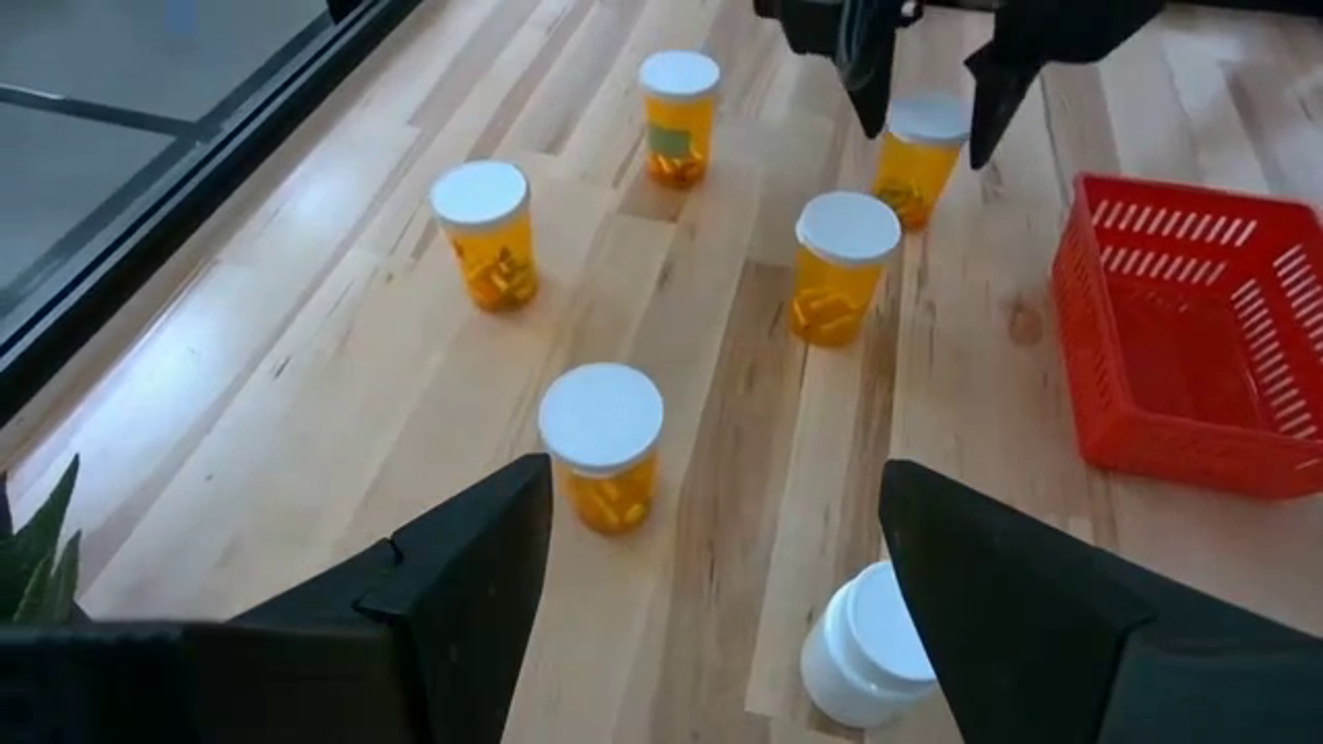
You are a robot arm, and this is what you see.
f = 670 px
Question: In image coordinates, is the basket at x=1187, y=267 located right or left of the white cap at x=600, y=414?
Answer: Right

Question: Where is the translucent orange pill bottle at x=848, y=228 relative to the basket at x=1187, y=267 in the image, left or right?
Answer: Left

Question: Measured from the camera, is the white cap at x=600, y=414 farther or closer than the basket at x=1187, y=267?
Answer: Closer

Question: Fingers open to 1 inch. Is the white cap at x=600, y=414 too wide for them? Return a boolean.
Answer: True

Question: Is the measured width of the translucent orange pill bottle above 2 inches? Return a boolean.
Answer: False

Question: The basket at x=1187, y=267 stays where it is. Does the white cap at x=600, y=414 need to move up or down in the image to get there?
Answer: Up

